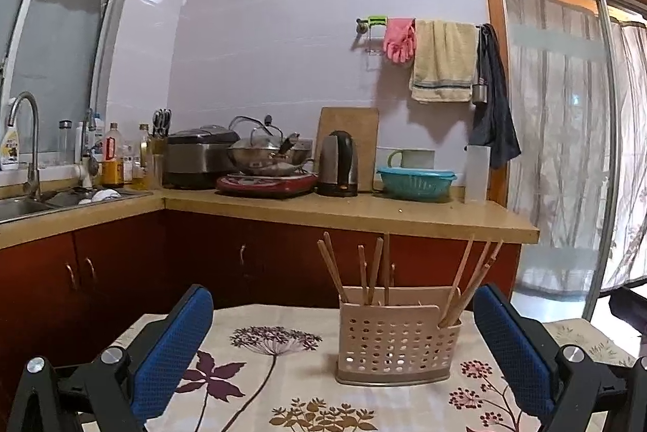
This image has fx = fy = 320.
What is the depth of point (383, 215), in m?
0.81
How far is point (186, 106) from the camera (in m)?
1.51
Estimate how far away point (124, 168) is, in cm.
109.9
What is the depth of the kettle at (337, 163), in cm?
114.5
